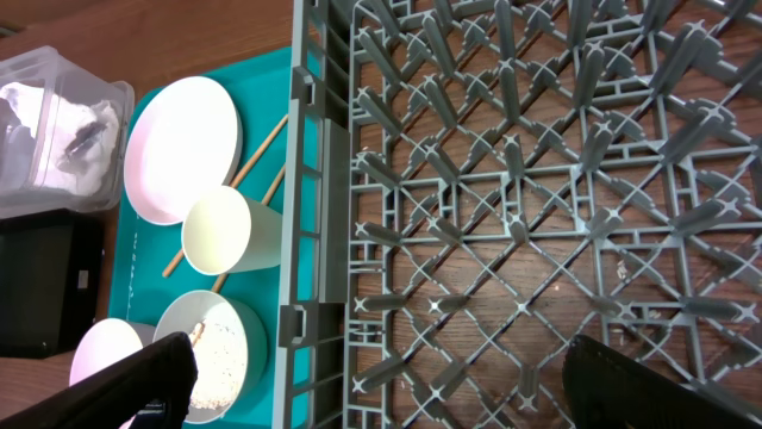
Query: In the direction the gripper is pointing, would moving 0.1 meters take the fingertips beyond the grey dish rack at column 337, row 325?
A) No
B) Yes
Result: A
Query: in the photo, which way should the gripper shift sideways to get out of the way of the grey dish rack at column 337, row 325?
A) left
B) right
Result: B
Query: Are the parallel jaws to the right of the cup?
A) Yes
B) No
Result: A
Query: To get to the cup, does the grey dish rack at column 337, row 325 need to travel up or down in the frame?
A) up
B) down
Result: A
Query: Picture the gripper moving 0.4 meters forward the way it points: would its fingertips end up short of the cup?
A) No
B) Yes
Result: A
